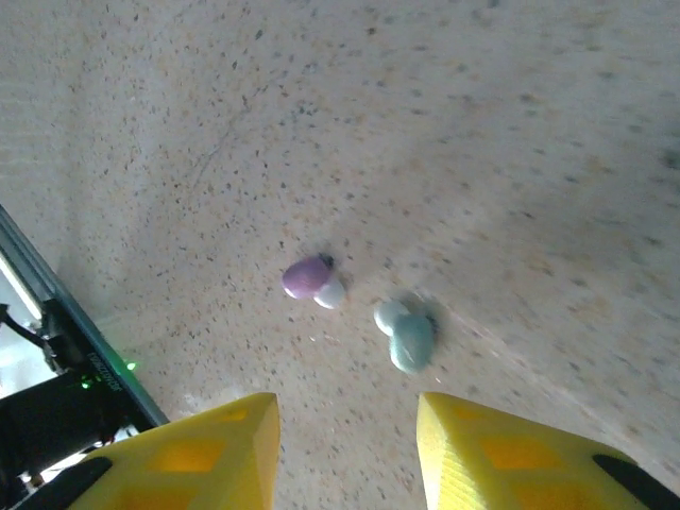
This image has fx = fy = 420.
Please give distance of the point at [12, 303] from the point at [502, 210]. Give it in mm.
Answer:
515 mm
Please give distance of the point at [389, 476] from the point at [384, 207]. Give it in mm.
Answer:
117 mm
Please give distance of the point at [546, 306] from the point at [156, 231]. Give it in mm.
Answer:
213 mm
